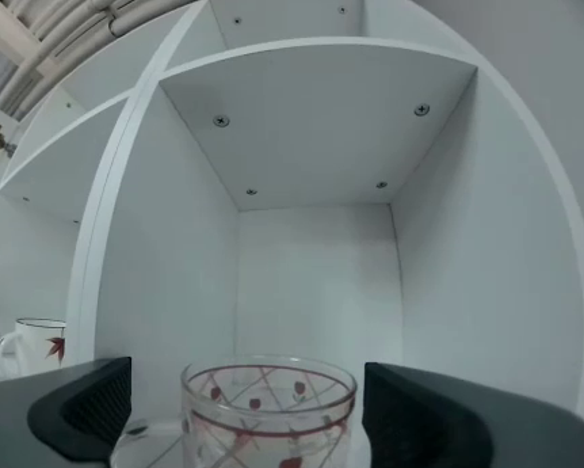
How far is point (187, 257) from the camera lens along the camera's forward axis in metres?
0.167

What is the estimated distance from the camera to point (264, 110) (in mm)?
197

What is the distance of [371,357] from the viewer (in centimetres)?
27.6

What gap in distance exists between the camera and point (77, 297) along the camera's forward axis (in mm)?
66

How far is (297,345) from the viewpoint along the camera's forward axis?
283 mm

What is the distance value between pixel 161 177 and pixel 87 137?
0.517ft

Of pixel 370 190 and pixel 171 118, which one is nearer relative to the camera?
pixel 171 118

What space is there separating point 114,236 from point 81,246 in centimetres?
2.1

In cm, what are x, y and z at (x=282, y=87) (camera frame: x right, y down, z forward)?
(-0.3, -13.6, 17.7)

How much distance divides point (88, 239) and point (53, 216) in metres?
0.440

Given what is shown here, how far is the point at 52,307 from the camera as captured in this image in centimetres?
23.3

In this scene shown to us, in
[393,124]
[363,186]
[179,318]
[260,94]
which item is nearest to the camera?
[179,318]

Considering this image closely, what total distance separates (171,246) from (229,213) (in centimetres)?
16.7

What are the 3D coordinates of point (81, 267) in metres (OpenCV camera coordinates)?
(-0.108, 0.014, 0.072)

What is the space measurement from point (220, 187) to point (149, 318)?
7.92 inches

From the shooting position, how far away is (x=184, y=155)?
0.576ft

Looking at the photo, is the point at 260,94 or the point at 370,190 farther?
the point at 370,190

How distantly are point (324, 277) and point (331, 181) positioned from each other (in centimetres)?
14.5

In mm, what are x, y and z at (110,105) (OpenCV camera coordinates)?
(-165, -136, 139)

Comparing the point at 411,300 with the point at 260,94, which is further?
the point at 411,300

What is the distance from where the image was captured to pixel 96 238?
79 millimetres

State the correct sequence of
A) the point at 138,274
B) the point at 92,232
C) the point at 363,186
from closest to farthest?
the point at 92,232 → the point at 138,274 → the point at 363,186

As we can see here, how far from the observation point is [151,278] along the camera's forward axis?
0.371ft
